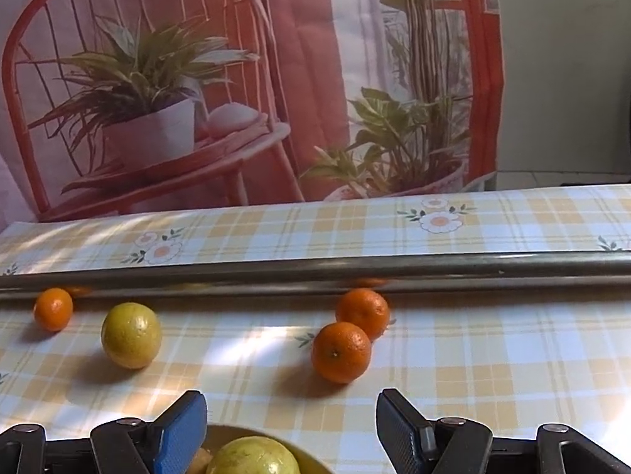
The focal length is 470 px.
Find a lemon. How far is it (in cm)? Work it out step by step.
Pixel: (130, 332)
Opposite edges: (131, 302), (131, 368)
Apparent size = 368 - 302 = 66 px
Real size ~ 4.8 cm
Depth = focal length * real size / apparent size = 470 * 4.8 / 66 = 34.2 cm
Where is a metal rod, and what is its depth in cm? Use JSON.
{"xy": [468, 270], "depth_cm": 32.0}
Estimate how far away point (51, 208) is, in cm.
66.3
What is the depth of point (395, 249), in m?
0.394
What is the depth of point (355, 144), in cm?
83.2
